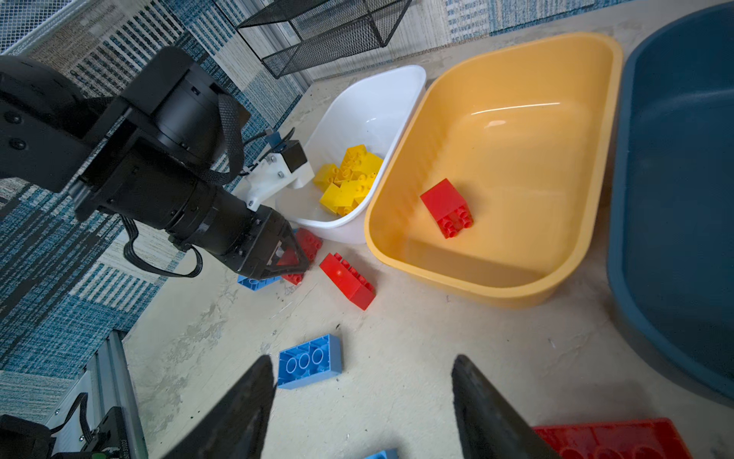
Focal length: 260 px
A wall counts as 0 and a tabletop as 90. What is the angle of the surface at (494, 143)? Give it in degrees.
88°
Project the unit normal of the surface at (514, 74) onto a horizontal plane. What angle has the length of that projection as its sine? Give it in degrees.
82°
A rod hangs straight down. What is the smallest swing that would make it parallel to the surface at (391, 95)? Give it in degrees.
10°
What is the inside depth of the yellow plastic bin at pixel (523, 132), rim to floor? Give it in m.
0.06m
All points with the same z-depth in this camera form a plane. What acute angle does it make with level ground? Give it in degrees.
45°
